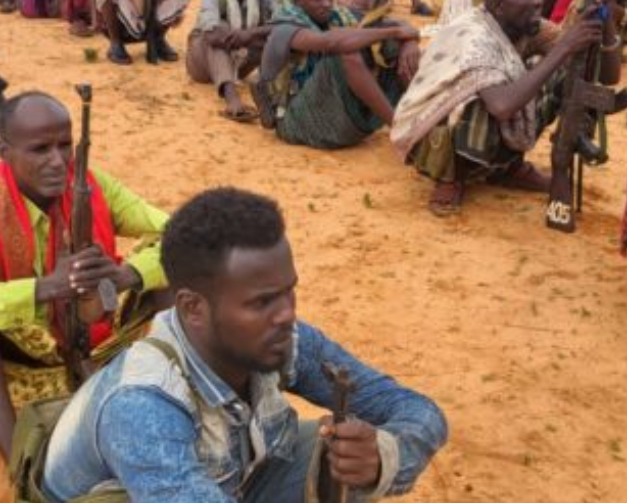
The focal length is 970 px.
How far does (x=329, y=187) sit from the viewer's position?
5605 millimetres

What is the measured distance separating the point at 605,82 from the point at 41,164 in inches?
125

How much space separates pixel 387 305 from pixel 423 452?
211cm

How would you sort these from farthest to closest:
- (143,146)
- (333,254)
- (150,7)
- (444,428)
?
(150,7) → (143,146) → (333,254) → (444,428)

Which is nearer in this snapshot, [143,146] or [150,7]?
[143,146]

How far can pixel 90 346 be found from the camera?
10.1ft

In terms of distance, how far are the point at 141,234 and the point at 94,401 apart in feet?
4.26

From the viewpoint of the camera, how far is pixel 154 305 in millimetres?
3023

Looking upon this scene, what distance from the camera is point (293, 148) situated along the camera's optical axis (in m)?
6.27

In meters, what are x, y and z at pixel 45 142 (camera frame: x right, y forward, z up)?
(-0.79, 2.83, 0.32)

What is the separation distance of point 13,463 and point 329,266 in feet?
8.12

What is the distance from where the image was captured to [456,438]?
11.0 ft

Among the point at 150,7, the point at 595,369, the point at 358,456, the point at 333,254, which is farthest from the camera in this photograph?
the point at 150,7

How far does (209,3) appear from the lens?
707 cm

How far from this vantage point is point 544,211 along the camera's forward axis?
5.26 metres

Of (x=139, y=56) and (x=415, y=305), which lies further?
(x=139, y=56)

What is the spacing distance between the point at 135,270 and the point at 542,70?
2.51 metres

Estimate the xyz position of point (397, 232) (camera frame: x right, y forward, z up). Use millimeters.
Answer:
(425, 5003, 103)

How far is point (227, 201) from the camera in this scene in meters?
1.94

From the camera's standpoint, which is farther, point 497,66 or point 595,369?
point 497,66

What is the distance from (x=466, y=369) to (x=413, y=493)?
820 millimetres

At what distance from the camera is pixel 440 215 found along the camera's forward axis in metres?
5.21

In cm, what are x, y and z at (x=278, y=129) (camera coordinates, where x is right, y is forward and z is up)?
(-23, 637, 80)
